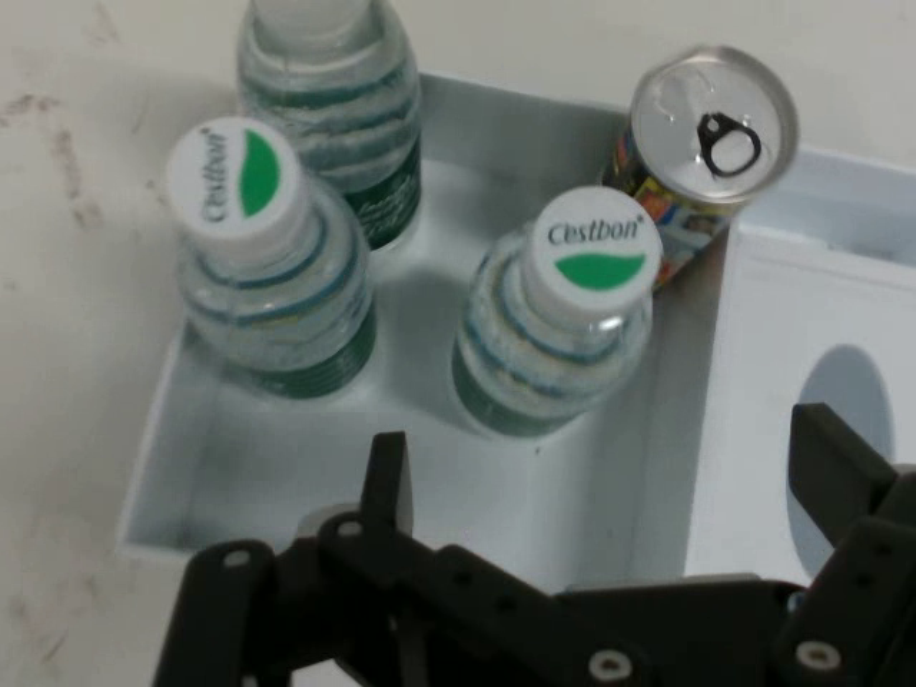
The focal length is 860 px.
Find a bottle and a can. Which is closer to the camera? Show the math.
Bottle: pixel (275, 251), depth ≈ 21.4 cm
Can: pixel (707, 139), depth ≈ 27.8 cm
Comparison: 21.4 < 27.8
Answer: bottle
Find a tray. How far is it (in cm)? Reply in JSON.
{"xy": [593, 504], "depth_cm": 37.8}
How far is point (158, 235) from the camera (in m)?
0.398
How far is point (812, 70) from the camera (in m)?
0.443
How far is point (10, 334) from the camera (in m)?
0.383
